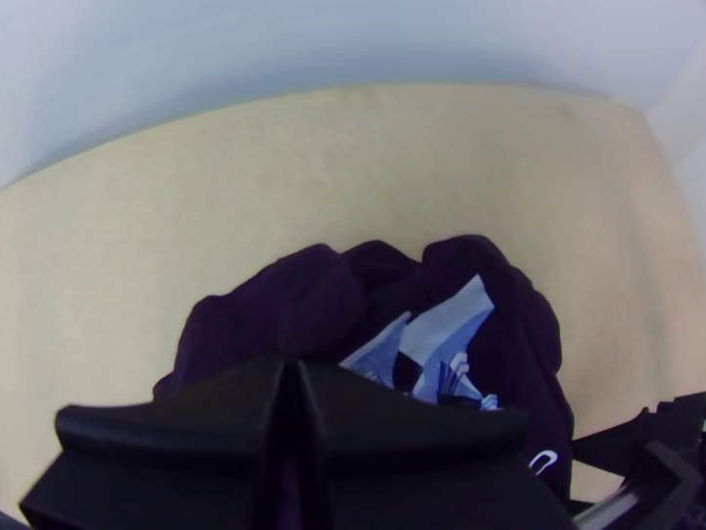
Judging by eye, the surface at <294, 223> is 30.1 centimeters from the camera.
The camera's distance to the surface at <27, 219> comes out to 27.7 centimeters.
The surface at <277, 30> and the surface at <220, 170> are 16.4 centimeters apart.
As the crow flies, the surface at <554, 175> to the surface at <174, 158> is 43.9 centimeters.
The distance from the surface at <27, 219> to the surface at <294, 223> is 35.4 centimeters.
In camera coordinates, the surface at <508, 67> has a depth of 41.1 centimeters.
